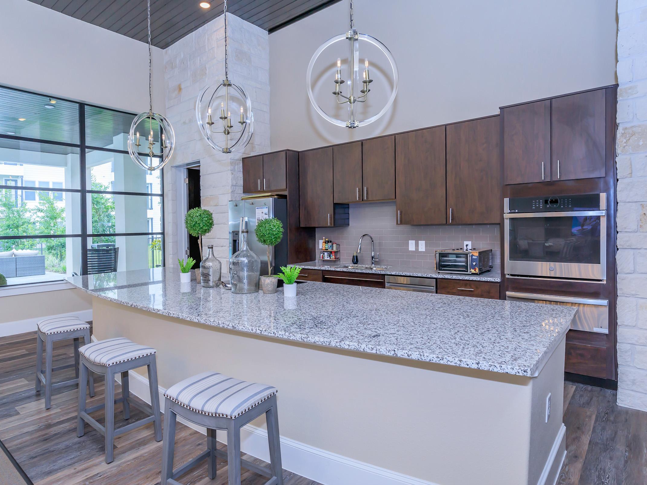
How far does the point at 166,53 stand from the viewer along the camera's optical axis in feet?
20.1

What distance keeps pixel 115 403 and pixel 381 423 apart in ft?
6.77

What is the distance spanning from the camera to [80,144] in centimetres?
529

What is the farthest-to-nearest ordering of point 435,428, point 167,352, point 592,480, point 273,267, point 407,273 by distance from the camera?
point 273,267 → point 407,273 → point 167,352 → point 592,480 → point 435,428

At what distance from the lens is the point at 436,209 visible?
3.95 meters

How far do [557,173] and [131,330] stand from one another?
3.55 meters

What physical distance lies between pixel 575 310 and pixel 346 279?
99.4 inches

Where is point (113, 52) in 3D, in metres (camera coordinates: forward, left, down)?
(5.45, 3.01, -2.72)

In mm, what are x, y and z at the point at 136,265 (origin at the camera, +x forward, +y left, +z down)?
(5925, 2914, 366)

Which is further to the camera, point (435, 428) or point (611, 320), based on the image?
point (611, 320)

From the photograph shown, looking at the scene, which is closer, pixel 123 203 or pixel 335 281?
pixel 335 281

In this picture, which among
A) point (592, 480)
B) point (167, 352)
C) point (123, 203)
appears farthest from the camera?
point (123, 203)

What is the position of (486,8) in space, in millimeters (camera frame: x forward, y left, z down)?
(3916, -1614, -2319)

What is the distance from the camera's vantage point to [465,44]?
4061 mm

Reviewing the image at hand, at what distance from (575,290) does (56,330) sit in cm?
392

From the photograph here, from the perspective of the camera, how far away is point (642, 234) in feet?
9.09

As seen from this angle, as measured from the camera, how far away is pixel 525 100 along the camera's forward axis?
373cm

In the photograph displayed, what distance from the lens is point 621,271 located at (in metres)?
2.86

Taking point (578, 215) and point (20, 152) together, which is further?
point (20, 152)

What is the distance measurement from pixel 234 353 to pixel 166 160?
6.36ft

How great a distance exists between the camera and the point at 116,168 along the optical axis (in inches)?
223

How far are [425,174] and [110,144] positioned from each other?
14.9 ft

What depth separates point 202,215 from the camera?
2.73m
